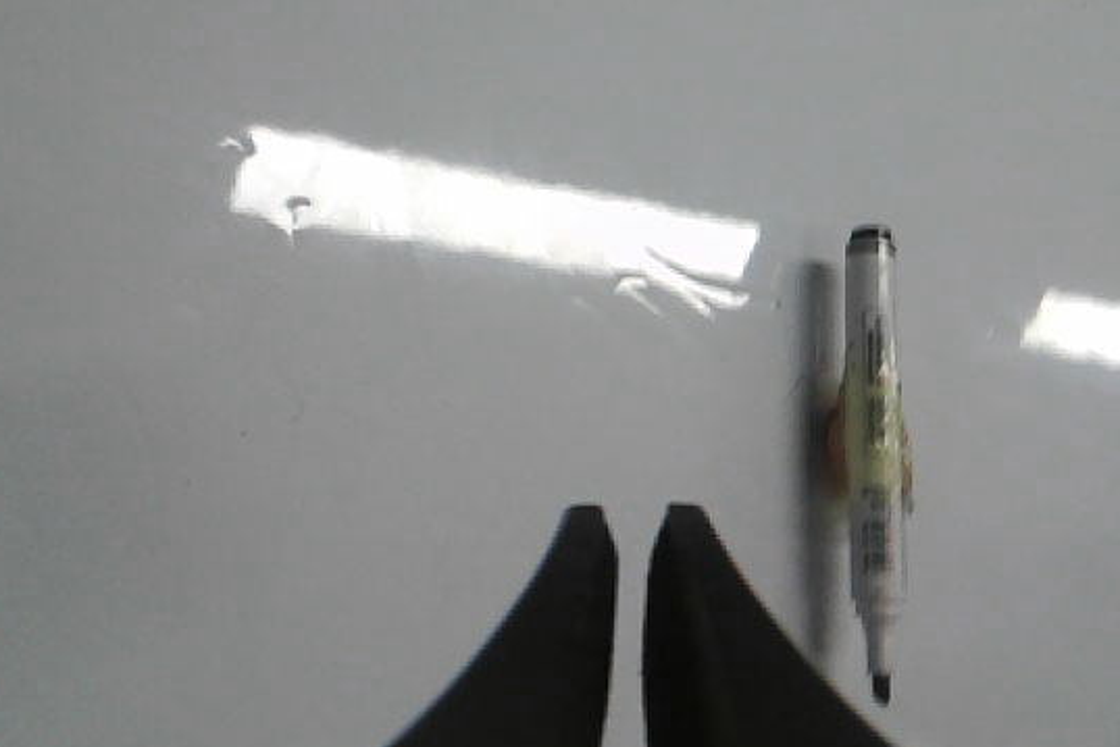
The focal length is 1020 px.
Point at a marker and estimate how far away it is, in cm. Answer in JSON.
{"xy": [871, 385], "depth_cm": 29.1}
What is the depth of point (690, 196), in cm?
30.1
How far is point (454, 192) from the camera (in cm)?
26.5
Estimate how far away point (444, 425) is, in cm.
25.0
